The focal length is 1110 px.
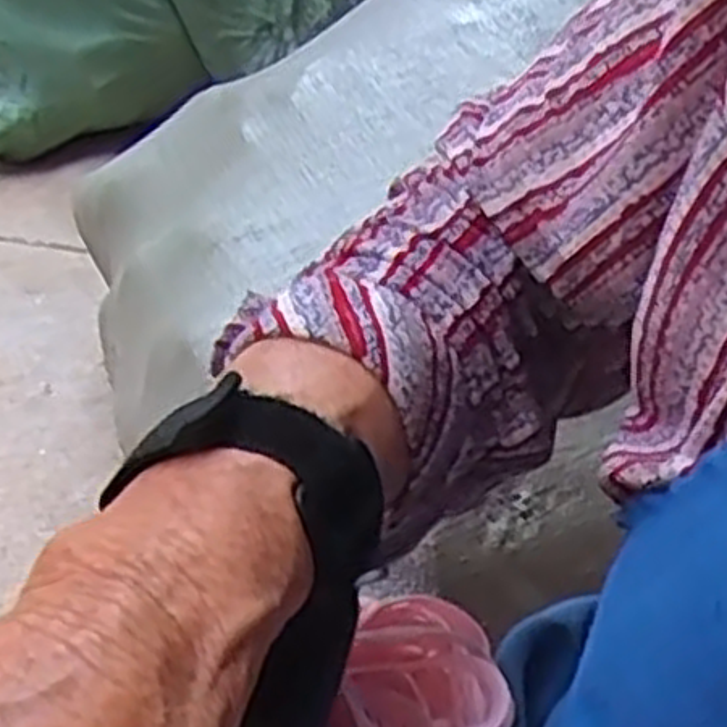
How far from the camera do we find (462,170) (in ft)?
1.08

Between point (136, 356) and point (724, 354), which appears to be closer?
point (724, 354)

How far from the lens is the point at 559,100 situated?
30.4cm

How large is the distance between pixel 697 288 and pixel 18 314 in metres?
1.12

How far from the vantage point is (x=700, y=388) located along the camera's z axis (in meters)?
0.27

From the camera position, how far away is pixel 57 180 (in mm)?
1522

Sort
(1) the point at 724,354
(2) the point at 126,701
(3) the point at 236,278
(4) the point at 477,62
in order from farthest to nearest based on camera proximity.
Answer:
(4) the point at 477,62 → (3) the point at 236,278 → (1) the point at 724,354 → (2) the point at 126,701

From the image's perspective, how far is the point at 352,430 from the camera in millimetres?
266

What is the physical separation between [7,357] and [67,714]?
3.538ft

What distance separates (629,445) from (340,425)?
0.08m

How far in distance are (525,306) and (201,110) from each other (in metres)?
0.75

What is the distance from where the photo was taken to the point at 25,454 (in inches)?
42.39

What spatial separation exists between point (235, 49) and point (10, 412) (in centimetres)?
80.7

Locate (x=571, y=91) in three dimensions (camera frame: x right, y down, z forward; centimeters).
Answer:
(5.6, -7.4, 30.1)

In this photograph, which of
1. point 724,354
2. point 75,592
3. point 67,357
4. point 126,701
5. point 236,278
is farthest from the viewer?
point 67,357

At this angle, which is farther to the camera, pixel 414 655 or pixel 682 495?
pixel 414 655

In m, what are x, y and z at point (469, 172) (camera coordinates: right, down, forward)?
(0.031, -0.057, 0.327)

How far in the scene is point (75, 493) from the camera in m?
1.04

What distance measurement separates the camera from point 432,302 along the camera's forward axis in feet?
0.99

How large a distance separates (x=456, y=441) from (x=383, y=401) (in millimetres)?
41

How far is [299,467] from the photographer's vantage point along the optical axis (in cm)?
24.3

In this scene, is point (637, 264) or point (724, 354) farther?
point (637, 264)

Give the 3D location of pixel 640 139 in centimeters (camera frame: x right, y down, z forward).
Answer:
(6.7, -5.4, 27.0)
